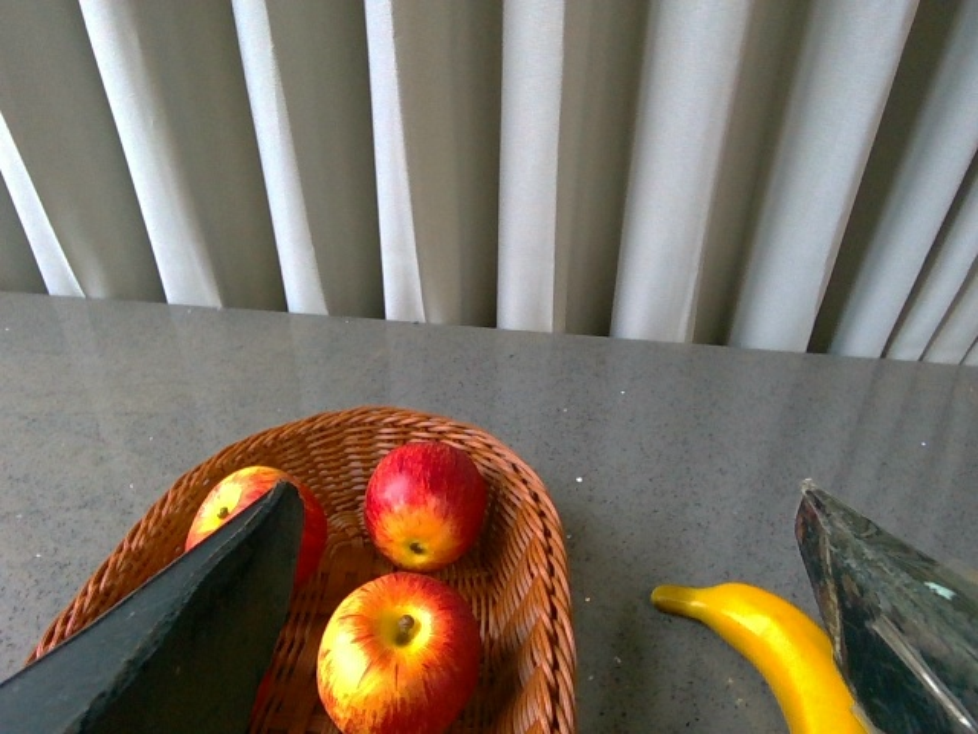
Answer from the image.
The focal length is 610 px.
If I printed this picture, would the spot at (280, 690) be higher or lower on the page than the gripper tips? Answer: lower
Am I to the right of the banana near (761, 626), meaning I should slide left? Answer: no
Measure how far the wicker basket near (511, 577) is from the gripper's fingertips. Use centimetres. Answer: 25.7
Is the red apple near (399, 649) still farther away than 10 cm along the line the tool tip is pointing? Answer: no
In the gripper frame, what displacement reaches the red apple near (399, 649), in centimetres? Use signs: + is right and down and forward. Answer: [-4.6, 15.7, 8.5]
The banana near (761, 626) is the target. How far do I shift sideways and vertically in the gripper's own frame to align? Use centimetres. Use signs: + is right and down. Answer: [14.1, 21.5]
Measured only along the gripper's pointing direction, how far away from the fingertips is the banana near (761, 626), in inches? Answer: 5.5
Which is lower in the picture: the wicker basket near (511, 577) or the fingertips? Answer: the wicker basket near (511, 577)
